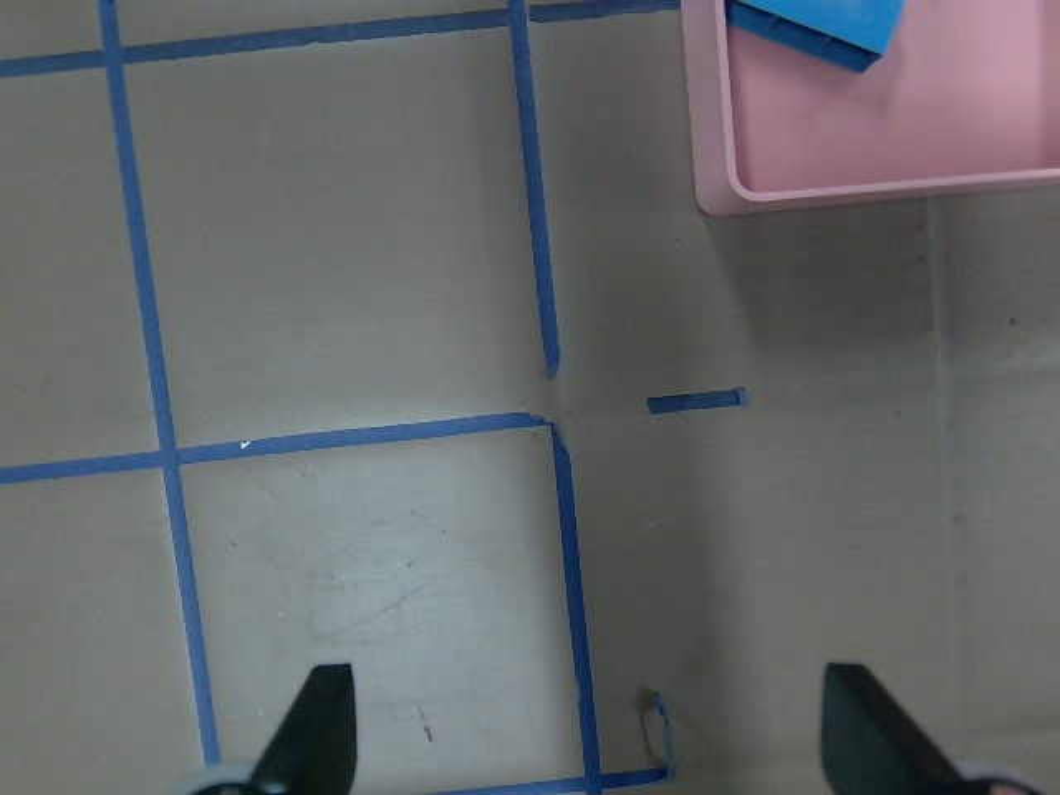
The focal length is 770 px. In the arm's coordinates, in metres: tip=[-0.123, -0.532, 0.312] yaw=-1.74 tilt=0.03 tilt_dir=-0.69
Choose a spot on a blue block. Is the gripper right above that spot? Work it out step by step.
Blue block: pixel (848, 33)
Where the gripper would land: (546, 453)
Offset right in the image ≈ 0.172 m
Offset up in the image ≈ 0.240 m
Image right, in the arm's axes = (cos(yaw), sin(yaw)) = (cos(-1.74), sin(-1.74)) = (-0.168, -0.986)
Image up, in the arm's axes = (-sin(yaw), cos(yaw)) = (0.986, -0.168)
Move = offset right * image right + offset up * image up = 0.172 * (-0.168, -0.986) + 0.240 * (0.986, -0.168) = (0.208, -0.210) m
New position = tip + move = (-0.123, -0.532) + (0.208, -0.210) = (0.085, -0.742) m
Length of the move = sqrt(0.208^2 + (-0.210)^2) = 0.296 m
Lined up (within 0.02 m)? 0.296 >= 0.02, so no
